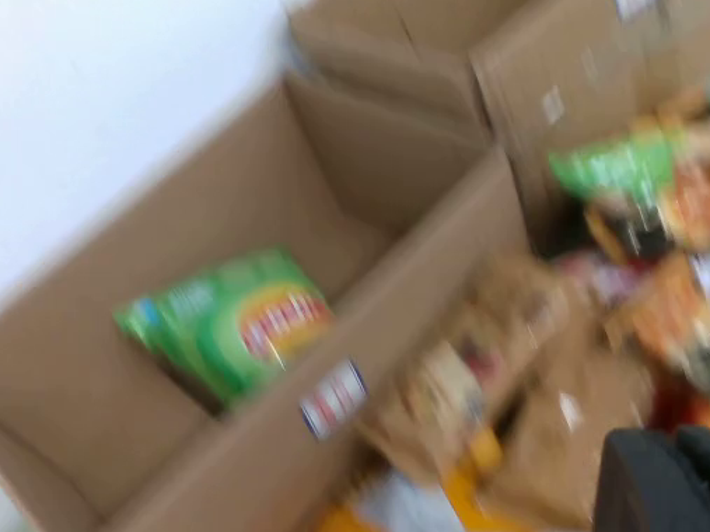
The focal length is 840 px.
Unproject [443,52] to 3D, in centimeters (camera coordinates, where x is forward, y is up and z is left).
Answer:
(67.7, 17.0, -7.0)

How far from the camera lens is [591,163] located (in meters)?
0.502

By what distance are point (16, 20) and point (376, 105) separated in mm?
212

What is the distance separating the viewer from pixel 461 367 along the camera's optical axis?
449 mm

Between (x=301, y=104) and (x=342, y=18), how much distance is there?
69 millimetres

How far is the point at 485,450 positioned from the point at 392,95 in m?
0.220

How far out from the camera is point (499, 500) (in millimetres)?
419

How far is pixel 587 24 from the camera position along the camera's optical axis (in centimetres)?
48.0

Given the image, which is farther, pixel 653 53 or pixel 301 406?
pixel 653 53

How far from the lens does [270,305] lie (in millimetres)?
542

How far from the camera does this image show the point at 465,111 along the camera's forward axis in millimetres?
468

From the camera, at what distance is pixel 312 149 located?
0.632 metres

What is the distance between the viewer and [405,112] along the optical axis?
0.511 m

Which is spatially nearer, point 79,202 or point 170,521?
point 170,521

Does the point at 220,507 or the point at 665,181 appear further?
the point at 665,181

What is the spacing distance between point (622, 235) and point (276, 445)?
235mm

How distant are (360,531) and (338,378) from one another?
0.257 feet

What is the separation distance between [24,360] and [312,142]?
0.252m

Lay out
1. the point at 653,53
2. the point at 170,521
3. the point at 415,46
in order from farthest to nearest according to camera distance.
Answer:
the point at 415,46 > the point at 653,53 > the point at 170,521

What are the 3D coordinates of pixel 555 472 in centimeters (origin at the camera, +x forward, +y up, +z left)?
(41.5, -10.1, -9.7)

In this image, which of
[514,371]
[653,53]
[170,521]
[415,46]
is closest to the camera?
[170,521]

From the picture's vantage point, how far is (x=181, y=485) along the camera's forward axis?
15.04 inches

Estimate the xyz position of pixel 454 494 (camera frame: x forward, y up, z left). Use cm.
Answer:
(42.9, -11.6, -5.0)
